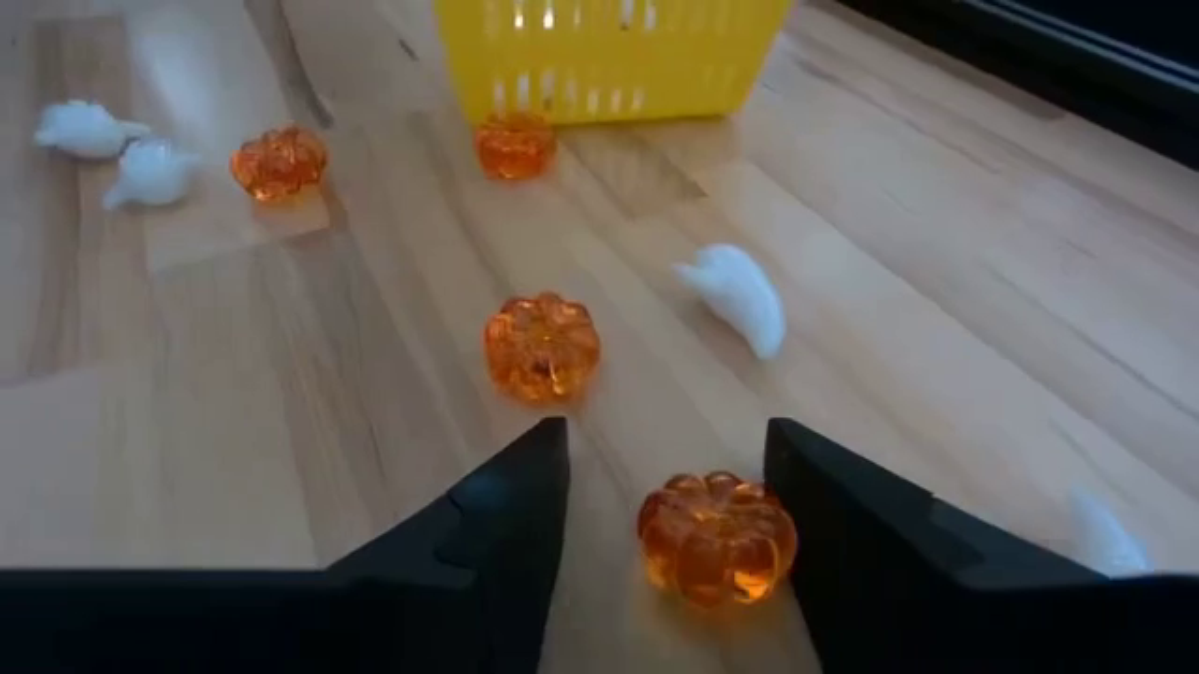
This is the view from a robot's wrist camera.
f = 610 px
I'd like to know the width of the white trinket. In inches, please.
That'd be about 0.6 inches.

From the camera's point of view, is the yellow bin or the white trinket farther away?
Probably the yellow bin.

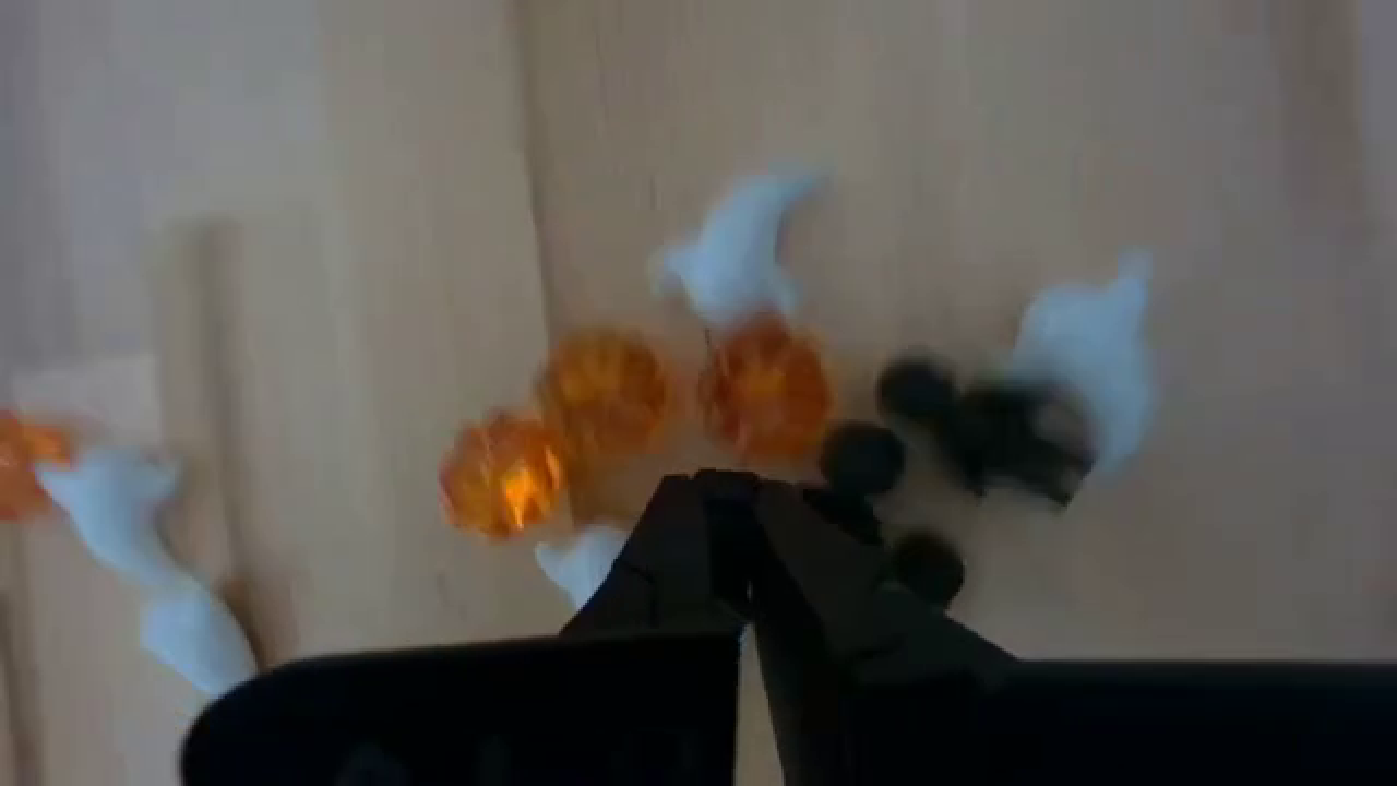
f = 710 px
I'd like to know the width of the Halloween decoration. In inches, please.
That'd be about 0.9 inches.

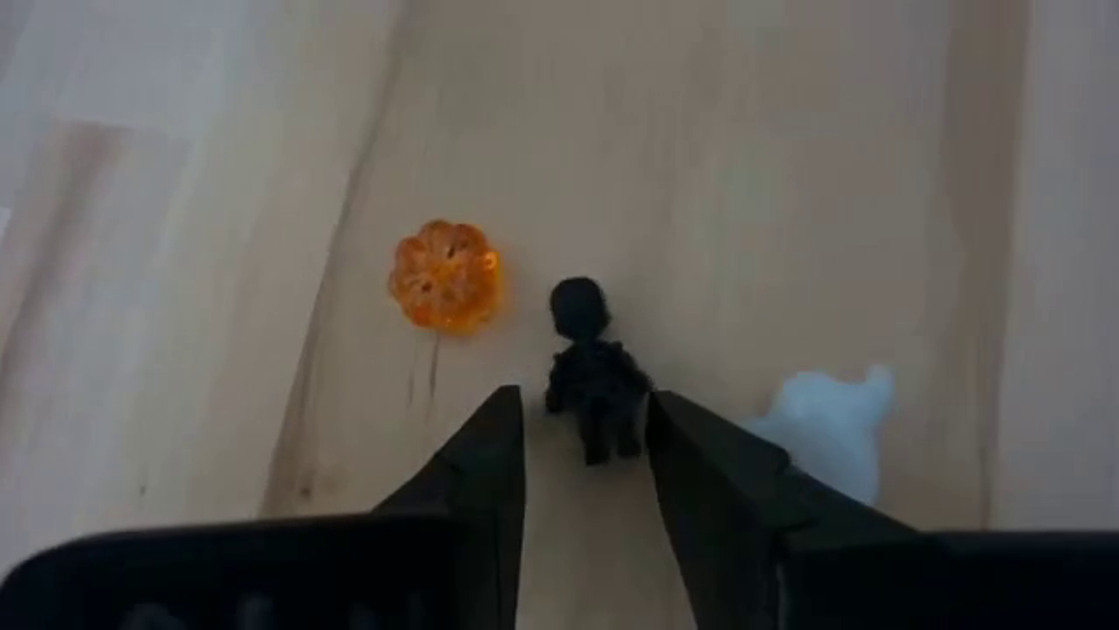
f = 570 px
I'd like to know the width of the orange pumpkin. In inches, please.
That'd be about 0.9 inches.

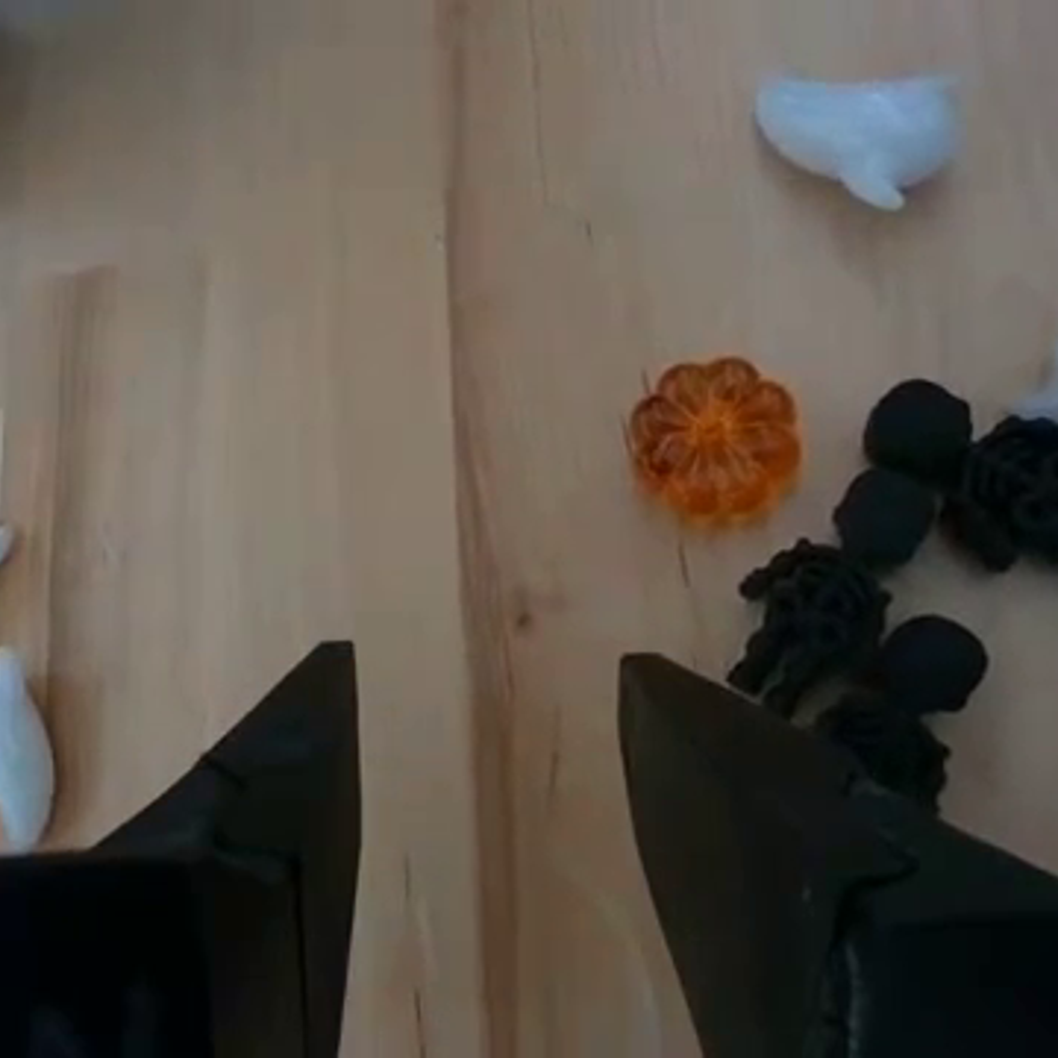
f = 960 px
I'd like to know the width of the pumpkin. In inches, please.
That'd be about 0.9 inches.

